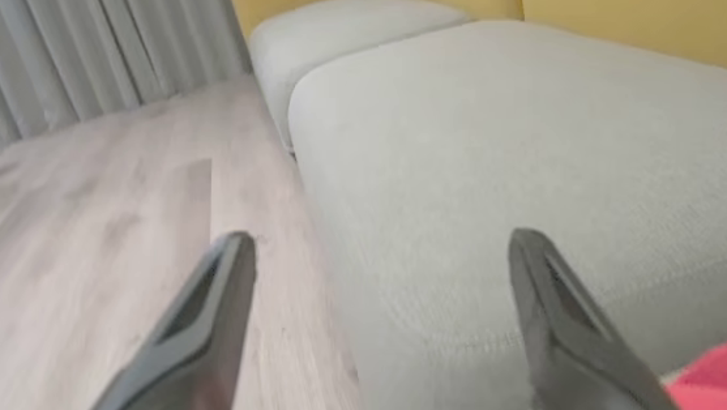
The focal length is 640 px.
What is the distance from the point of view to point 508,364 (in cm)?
46.4

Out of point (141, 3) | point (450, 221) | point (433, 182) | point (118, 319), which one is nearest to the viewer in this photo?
point (450, 221)

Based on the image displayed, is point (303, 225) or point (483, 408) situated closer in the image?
point (483, 408)

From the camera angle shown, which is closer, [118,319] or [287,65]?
[118,319]

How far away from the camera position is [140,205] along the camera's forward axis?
76.11 inches

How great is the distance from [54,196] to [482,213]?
2.02 m

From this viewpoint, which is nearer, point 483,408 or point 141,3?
point 483,408

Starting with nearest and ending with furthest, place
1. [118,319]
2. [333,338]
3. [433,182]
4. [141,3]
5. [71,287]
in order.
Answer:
[433,182]
[333,338]
[118,319]
[71,287]
[141,3]

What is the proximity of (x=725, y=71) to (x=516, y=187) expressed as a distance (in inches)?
16.23

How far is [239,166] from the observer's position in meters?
2.04

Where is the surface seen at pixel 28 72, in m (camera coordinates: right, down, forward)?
(-1.671, -0.662, 3.206)

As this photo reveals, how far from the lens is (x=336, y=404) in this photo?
0.94 metres

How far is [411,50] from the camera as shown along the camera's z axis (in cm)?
125.2

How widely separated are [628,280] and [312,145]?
2.041 feet

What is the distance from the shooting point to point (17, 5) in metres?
3.10

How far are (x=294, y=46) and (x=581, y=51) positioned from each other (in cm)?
95.2

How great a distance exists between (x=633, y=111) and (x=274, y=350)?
2.277ft

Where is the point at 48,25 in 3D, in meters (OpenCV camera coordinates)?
(-1.546, -0.885, 3.159)

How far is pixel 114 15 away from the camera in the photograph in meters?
3.21

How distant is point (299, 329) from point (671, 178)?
73.3cm

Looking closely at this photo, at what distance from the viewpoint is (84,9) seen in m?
3.17

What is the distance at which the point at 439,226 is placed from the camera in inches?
23.21

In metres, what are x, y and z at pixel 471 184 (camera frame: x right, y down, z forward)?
(0.108, -0.020, 0.634)
